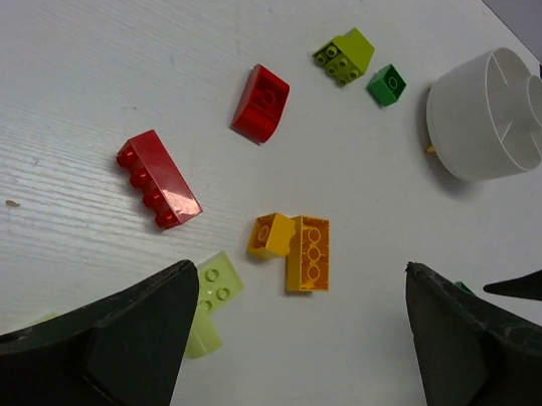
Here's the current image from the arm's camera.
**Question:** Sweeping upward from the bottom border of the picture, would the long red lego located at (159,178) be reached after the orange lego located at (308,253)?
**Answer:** yes

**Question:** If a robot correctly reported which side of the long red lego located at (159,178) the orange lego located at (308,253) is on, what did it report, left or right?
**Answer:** right

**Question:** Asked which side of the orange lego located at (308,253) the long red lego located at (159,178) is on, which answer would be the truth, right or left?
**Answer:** left

